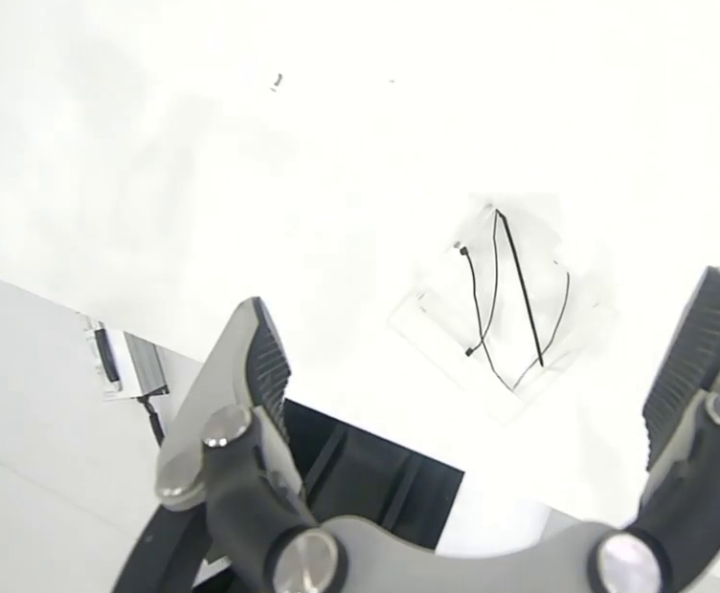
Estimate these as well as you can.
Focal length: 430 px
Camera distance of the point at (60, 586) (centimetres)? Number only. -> 172.8
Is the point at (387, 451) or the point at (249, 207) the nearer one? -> point at (249, 207)
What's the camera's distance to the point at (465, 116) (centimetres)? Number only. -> 24.3
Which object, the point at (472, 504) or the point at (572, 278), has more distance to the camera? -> point at (472, 504)
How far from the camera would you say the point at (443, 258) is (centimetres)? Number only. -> 27.0
